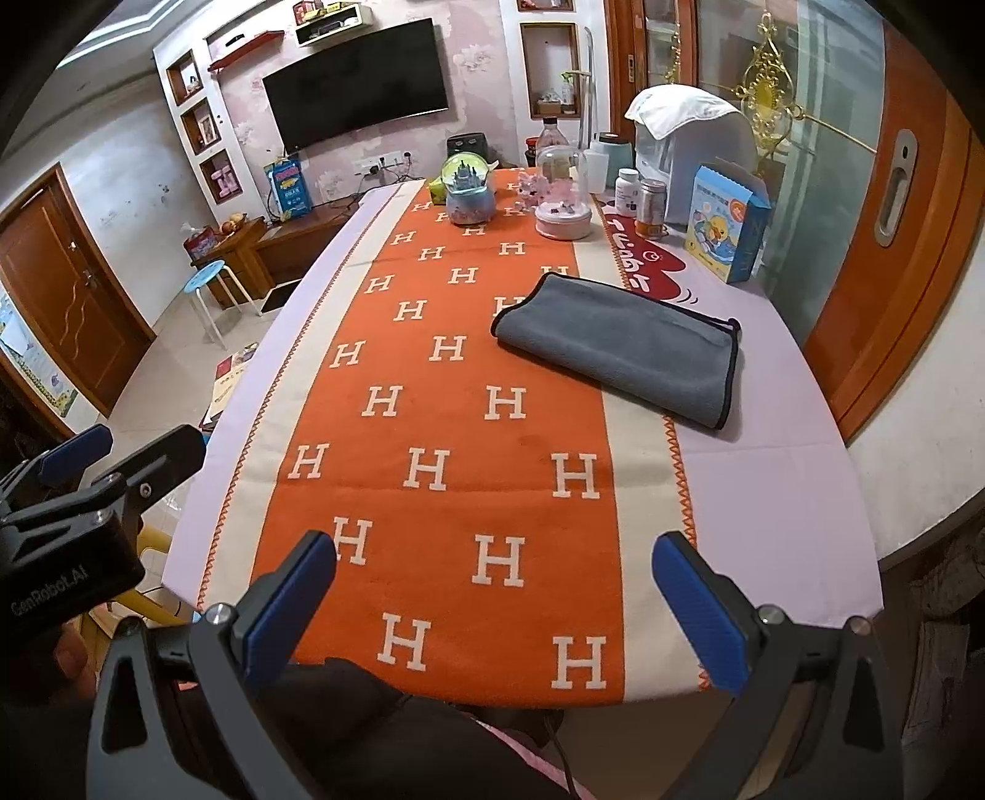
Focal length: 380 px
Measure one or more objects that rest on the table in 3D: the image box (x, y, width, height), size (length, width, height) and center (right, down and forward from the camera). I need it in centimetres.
gray folded towel: [491, 273, 249, 157]; [28.9, 19.6, 3.0]; [17.2, -8.8, 45.1] cm

